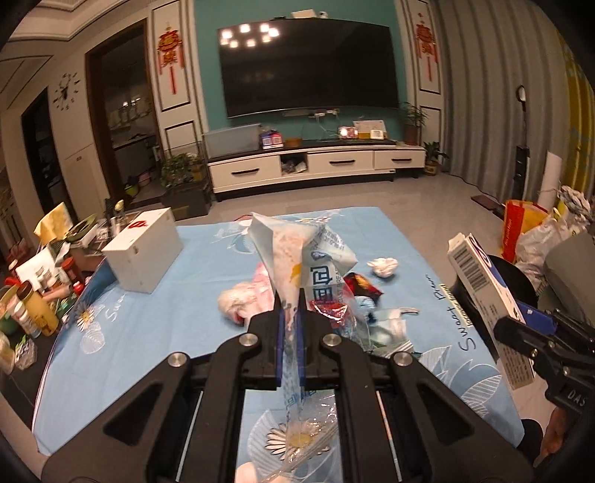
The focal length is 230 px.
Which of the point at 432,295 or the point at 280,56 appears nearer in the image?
the point at 432,295

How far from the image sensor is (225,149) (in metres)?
1.80

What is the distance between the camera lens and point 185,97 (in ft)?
5.48

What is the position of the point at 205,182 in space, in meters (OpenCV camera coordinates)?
(-0.686, -0.473, 1.782)

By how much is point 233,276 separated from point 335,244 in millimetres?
347

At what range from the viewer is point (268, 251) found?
4.20 inches

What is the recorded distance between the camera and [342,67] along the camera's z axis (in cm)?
160.8

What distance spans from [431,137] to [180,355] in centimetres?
282.0

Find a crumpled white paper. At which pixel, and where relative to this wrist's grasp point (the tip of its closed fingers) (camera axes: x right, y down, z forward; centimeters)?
(383, 266), offset (16.7, 1.3, 24.5)

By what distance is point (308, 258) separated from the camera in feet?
0.40

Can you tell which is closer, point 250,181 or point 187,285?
point 187,285

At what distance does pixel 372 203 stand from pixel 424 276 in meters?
1.36

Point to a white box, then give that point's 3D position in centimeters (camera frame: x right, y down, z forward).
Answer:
[143,255], at (-29.9, 3.3, 40.5)

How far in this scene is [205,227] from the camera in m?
0.64

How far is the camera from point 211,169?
1779 mm

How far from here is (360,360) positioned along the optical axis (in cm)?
6.4

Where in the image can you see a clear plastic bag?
(294,256)

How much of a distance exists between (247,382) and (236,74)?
7.148 feet

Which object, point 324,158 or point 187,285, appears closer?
point 187,285

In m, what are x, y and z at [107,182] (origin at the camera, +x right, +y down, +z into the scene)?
(-2.151, -0.677, 2.035)

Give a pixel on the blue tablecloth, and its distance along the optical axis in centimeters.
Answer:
(149, 334), 32.6 centimeters
